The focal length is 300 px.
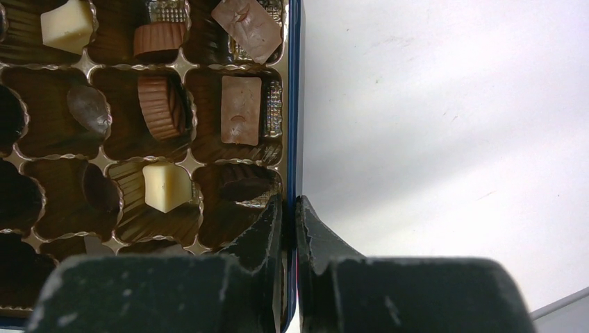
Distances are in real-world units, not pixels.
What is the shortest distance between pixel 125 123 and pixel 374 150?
0.180 meters

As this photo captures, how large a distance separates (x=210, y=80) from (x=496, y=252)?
32.1cm

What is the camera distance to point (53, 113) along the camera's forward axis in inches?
6.47

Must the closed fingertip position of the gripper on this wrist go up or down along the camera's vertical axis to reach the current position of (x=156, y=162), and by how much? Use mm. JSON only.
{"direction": "up", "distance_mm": 20}

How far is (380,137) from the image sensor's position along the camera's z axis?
0.245m

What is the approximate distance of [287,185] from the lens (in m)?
0.130

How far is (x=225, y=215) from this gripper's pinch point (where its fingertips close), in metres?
0.044

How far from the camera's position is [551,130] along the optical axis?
10.98 inches

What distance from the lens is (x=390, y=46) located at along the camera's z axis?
22.7cm

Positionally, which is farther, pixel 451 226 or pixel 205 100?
pixel 451 226

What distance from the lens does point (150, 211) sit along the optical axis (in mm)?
173

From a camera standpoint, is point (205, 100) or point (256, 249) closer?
point (256, 249)

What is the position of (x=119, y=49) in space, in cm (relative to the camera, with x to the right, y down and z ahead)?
(-9.5, -6.5, 16.3)

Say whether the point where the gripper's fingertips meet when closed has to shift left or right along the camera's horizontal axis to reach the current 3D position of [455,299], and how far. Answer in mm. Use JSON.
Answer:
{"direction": "right", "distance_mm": 19}

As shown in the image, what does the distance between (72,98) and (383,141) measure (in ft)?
0.708

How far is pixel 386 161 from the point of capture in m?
0.252

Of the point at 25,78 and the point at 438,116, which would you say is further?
the point at 438,116

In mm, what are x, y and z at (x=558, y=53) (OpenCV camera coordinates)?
(230, -99, 258)

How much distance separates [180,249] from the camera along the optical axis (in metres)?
0.155

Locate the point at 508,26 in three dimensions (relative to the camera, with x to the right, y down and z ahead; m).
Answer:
(0.176, -0.116, 0.243)

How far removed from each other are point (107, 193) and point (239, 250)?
5.40 inches

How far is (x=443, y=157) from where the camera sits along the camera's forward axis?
263mm

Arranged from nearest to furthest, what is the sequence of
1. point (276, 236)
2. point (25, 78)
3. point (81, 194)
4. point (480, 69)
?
point (276, 236), point (25, 78), point (81, 194), point (480, 69)

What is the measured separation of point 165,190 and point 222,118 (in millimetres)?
50

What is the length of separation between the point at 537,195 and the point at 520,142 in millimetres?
64

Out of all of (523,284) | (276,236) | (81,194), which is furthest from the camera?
(523,284)

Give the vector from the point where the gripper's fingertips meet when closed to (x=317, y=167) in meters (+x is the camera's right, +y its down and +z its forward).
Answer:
(0.021, -0.017, 0.092)
